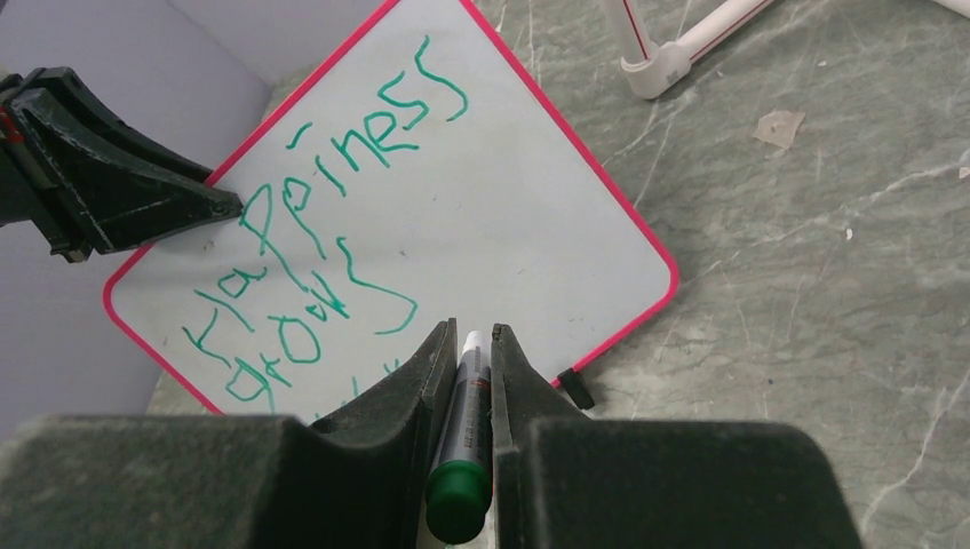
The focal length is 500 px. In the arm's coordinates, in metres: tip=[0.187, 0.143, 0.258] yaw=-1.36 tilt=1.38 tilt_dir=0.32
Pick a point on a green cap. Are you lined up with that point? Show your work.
Green cap: pixel (459, 483)
Going straight down, the gripper lands at: (678, 443)
Gap right in the picture ≈ 0.031 m, after correcting for the viewing angle (in raw pixels, the point is left of the landing spot)
Gap up in the picture ≈ -0.047 m
Picture right, in the arm's axes = (cos(yaw), sin(yaw)) = (cos(-1.36), sin(-1.36)) = (0.209, -0.978)
Picture up, in the arm's axes = (-sin(yaw), cos(yaw)) = (0.978, 0.209)
Move = gap right × picture right + gap up × picture up = 0.031 × (0.209, -0.978) + (-0.047) × (0.978, 0.209) = (-0.039, -0.040) m
New position = tip + move = (0.187, 0.143) + (-0.039, -0.040) = (0.148, 0.103) m
Distance to move = √((-0.039)² + (-0.040)²) = 0.056 m
Lined up (within 0.02 m)? 0.056 ≥ 0.02, so no
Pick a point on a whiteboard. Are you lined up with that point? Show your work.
Whiteboard: pixel (439, 211)
Going straight down, the gripper lands at: (678, 443)
Gap right in the picture ≈ -0.103 m
Gap up in the picture ≈ 0.145 m
Picture right, in the arm's axes = (cos(yaw), sin(yaw)) = (cos(-1.36), sin(-1.36)) = (0.209, -0.978)
Picture up, in the arm's axes = (-sin(yaw), cos(yaw)) = (0.978, 0.209)
Move = gap right × picture right + gap up × picture up = -0.103 × (0.209, -0.978) + 0.145 × (0.978, 0.209) = (0.120, 0.131) m
New position = tip + move = (0.187, 0.143) + (0.120, 0.131) = (0.307, 0.274) m
Distance to move = √(0.120² + 0.131²) = 0.178 m
Lined up (within 0.02 m)? 0.178 ≥ 0.02, so no
